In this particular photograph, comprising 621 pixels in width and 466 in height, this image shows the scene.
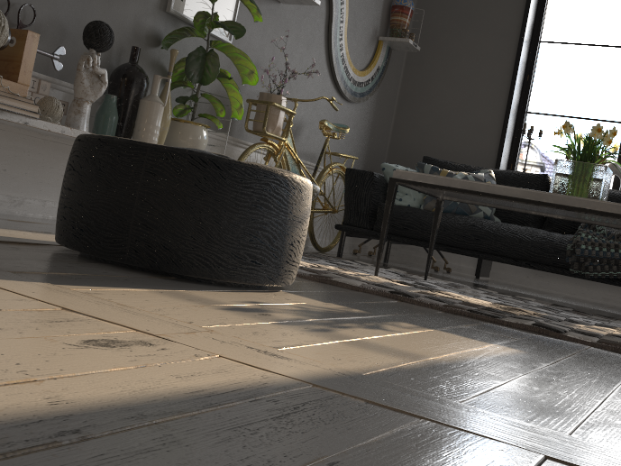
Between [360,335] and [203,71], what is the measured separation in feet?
7.94

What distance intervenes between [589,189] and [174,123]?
193 centimetres

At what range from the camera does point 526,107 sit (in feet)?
21.1

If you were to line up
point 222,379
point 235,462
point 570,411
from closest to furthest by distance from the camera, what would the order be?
point 235,462
point 222,379
point 570,411

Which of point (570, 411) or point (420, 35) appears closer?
point (570, 411)

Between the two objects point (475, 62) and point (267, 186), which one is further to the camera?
point (475, 62)

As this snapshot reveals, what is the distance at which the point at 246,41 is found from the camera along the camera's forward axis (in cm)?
459

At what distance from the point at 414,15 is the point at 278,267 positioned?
16.4 feet

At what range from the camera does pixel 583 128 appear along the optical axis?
1413 inches

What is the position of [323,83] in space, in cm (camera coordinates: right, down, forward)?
(9, -104, 551)

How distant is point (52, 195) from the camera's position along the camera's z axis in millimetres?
3487

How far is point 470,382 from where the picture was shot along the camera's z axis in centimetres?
139

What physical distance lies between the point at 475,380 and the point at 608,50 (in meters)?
37.6

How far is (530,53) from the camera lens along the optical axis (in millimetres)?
6450

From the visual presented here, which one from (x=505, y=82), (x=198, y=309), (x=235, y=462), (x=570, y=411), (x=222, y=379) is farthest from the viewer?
(x=505, y=82)

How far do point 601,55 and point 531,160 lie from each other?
5610 millimetres

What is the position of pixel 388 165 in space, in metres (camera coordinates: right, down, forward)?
(0.50, -0.43, 5.11)

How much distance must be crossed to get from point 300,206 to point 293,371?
1117 millimetres

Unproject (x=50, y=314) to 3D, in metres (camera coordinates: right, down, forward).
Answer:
(-0.41, 0.13, 1.25)

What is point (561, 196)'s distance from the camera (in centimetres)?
322

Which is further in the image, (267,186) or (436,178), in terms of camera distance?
(436,178)

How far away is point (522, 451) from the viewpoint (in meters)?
0.97

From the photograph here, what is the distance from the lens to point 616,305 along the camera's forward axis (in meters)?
6.11
